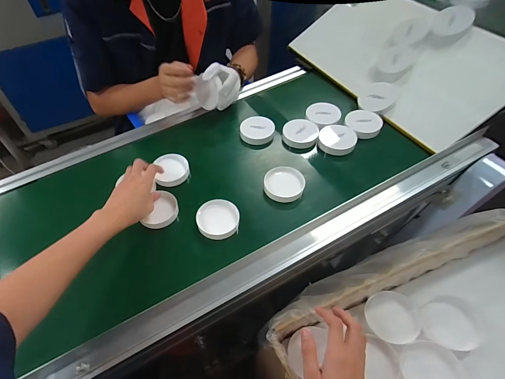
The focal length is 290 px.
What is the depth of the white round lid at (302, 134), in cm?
65.8
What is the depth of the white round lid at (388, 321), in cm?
45.2
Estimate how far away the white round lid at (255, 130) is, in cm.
67.9
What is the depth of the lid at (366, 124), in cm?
64.9
